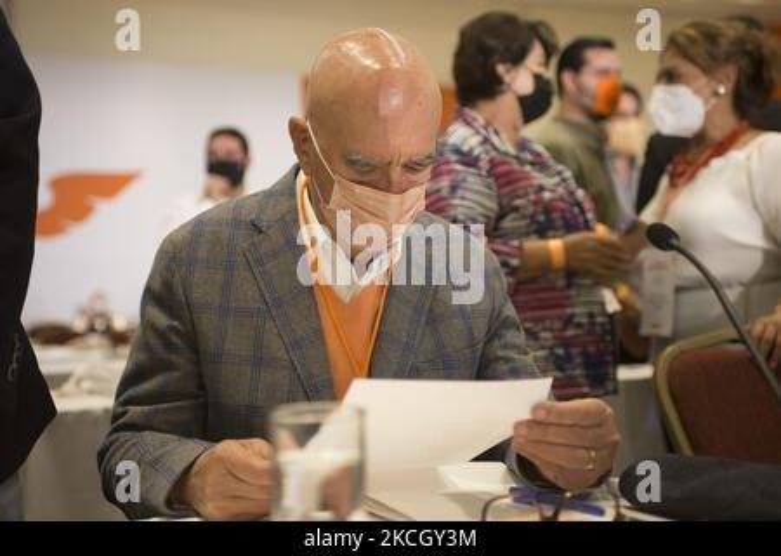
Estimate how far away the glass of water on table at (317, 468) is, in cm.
91.0
